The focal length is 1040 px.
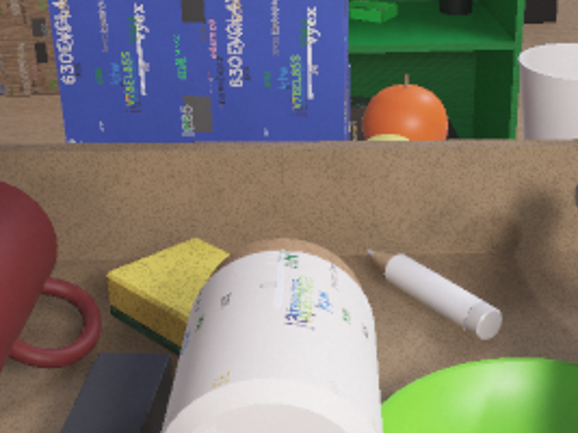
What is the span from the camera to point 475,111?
2.027 meters

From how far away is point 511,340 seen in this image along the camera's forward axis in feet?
1.822

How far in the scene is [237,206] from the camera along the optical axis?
643 millimetres

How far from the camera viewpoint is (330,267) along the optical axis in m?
0.440

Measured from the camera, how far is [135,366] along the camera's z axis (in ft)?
1.621

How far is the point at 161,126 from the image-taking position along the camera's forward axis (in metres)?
0.735
